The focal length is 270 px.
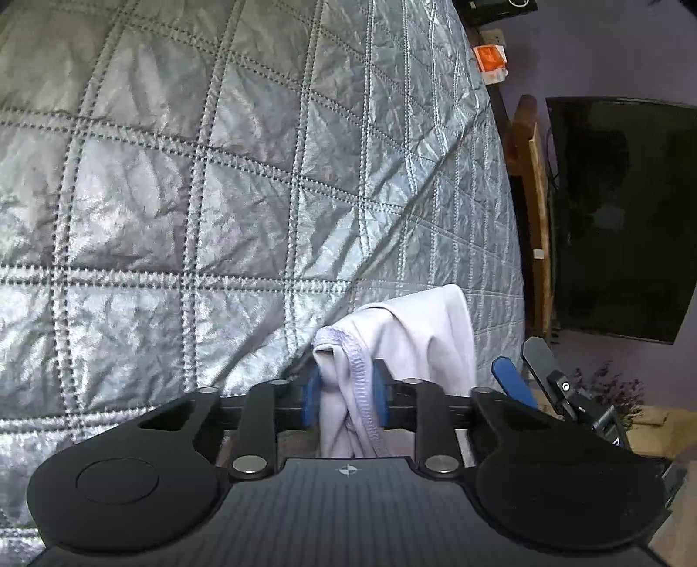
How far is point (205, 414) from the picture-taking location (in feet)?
0.240

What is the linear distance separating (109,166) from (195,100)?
45mm

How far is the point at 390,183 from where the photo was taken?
191mm

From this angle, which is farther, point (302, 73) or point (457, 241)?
point (457, 241)

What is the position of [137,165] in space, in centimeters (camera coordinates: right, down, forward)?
(-7.4, -4.6, 7.9)

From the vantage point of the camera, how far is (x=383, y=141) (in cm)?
18.1

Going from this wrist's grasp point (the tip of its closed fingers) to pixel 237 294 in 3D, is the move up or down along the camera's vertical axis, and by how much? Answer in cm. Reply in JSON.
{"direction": "up", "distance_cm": 3.4}

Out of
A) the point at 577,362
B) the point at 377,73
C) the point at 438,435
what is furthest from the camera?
the point at 577,362

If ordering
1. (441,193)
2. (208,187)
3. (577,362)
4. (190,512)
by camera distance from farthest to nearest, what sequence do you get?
(577,362)
(441,193)
(208,187)
(190,512)

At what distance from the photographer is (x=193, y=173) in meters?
0.097

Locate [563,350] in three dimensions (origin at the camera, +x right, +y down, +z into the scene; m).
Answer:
(1.205, 0.310, 1.241)

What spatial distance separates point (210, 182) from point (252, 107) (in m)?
0.043

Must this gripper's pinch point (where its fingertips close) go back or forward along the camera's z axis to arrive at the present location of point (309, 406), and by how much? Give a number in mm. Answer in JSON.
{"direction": "back", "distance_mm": 35}

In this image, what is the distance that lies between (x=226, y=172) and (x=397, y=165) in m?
0.131

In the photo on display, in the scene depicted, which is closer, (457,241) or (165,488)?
(165,488)

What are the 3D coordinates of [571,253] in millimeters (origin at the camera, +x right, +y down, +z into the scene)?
(812, -142, 798)

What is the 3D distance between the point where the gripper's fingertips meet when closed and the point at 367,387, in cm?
1.6

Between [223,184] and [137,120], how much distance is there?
4.7cm

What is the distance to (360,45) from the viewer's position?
0.506 feet

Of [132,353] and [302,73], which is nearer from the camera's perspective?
[132,353]

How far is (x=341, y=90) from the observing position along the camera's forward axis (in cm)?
14.8

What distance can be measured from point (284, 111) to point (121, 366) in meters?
0.134

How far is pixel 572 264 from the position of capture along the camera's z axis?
81.7 cm

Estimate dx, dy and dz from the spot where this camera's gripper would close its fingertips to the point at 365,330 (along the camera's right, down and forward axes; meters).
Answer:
(0.012, -0.016, 0.013)

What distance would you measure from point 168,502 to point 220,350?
79 mm

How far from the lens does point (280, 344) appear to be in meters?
0.138

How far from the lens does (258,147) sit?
0.116 meters
